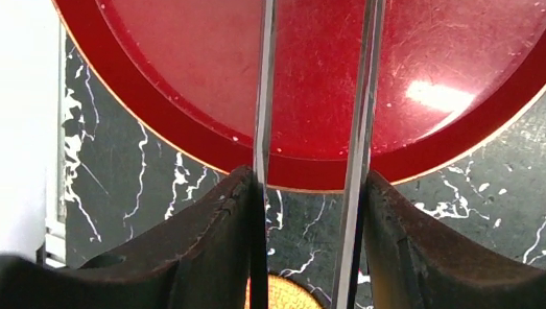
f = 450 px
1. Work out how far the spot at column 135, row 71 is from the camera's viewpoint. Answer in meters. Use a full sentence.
The estimated depth of the spot at column 135, row 71 from the camera is 0.299 meters.
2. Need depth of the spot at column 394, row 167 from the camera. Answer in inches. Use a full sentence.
The range from the camera to the spot at column 394, row 167 is 10.5 inches.
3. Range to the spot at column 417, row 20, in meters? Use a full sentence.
In this image, the depth of the spot at column 417, row 20 is roughly 0.238 meters.
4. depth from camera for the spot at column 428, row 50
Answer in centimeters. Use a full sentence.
The camera sees the spot at column 428, row 50 at a depth of 24.3 centimeters.
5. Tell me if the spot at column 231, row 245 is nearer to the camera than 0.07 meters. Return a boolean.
False
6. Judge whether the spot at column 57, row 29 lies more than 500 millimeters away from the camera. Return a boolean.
False
